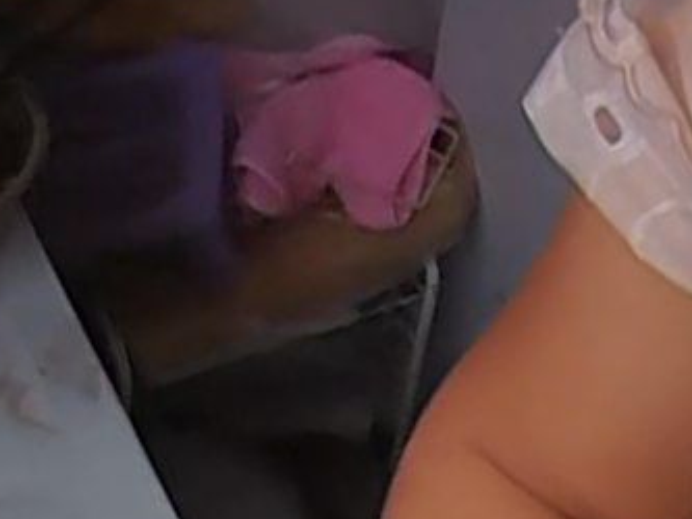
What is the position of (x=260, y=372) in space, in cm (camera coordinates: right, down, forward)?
(-7.7, 10.2, 122.3)

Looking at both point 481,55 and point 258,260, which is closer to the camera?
point 258,260

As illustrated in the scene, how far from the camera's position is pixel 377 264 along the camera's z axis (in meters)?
1.25

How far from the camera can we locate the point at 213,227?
1.11m

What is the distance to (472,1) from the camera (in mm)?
1290

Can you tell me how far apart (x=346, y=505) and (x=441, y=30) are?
47.7 centimetres

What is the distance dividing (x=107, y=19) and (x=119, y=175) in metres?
0.17

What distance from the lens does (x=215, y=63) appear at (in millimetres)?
1155

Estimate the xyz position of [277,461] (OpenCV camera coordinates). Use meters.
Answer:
(-0.067, 0.198, 1.320)

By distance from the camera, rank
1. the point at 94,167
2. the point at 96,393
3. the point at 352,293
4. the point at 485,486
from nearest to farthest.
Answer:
the point at 485,486, the point at 96,393, the point at 94,167, the point at 352,293

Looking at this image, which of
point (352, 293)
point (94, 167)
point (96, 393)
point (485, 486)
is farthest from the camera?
point (352, 293)

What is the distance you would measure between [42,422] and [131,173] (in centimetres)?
56.2

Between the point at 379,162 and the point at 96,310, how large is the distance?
0.32 m

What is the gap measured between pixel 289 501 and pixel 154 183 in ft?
1.18

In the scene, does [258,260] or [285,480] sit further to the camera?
[285,480]

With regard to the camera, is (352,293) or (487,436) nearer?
(487,436)

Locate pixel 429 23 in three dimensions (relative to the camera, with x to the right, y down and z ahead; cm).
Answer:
(7.9, -22.8, 135.2)

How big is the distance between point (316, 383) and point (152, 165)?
0.27m

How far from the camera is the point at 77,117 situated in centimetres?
109.3

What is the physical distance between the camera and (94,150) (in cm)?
111.2

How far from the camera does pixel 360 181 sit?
1242 mm

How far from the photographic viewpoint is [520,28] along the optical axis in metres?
1.33

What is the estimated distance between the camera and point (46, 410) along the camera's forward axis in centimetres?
62.0
